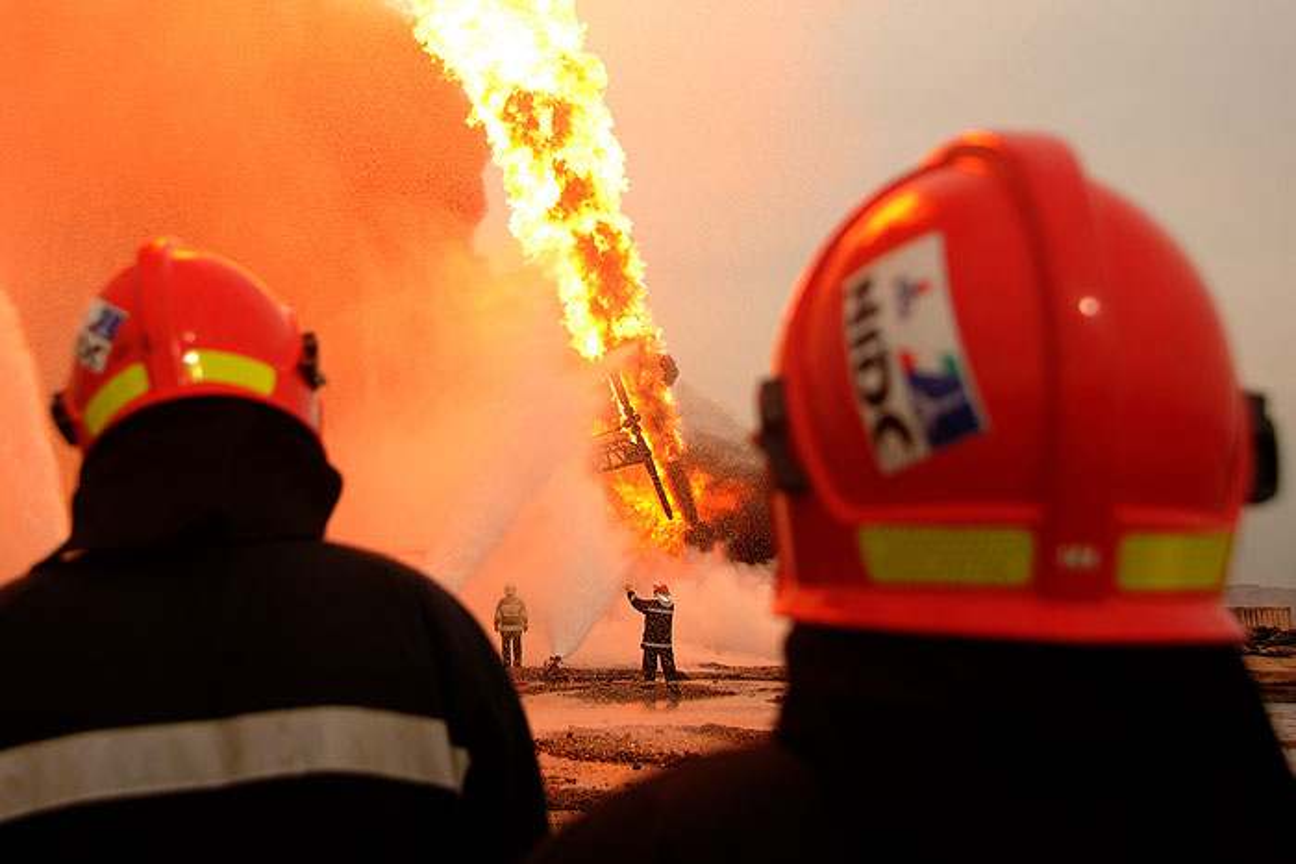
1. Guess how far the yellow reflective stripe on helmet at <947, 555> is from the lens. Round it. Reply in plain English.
The z-distance from the camera to the yellow reflective stripe on helmet at <947, 555> is 30 inches.
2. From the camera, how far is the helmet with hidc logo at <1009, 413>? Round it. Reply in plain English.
As far as I can tell, the helmet with hidc logo at <1009, 413> is 29 inches from the camera.
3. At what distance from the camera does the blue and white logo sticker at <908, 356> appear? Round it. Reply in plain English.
The blue and white logo sticker at <908, 356> lies at roughly 30 inches from the camera.
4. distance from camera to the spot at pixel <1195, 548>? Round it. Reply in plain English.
Seen from the camera, the spot at pixel <1195, 548> lies at a depth of 31 inches.
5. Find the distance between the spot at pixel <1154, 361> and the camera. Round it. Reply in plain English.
The distance from the camera to the spot at pixel <1154, 361> is 30 inches.
